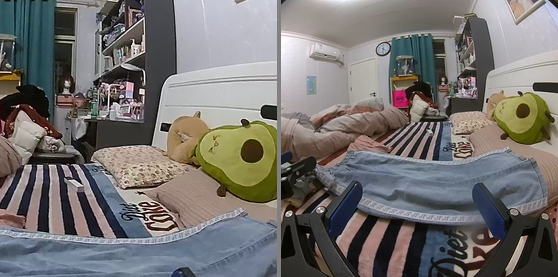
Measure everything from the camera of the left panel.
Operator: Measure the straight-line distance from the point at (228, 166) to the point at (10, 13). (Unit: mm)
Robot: 3142 mm
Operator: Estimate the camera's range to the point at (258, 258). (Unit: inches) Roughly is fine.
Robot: 16 in
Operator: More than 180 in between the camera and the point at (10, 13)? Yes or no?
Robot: no
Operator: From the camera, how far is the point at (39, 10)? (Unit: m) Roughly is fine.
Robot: 2.78 m
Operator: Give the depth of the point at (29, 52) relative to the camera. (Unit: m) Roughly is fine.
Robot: 2.78 m
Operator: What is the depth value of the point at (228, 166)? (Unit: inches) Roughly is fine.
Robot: 32 in
